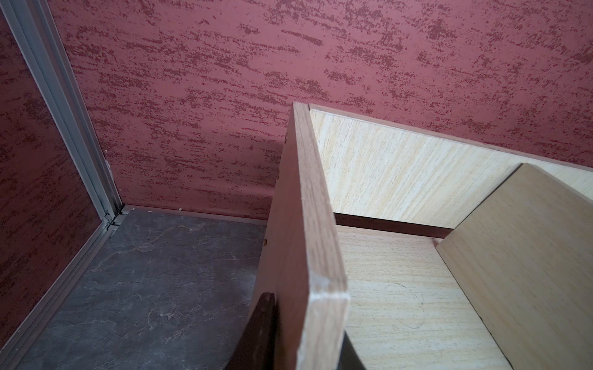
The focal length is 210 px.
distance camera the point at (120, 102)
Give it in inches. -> 14.3
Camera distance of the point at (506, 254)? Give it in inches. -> 6.9
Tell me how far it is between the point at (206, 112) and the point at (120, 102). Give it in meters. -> 0.144
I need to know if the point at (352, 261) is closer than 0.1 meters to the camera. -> Nope.
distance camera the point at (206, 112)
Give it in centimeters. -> 38.2
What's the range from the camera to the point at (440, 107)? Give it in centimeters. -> 39.9
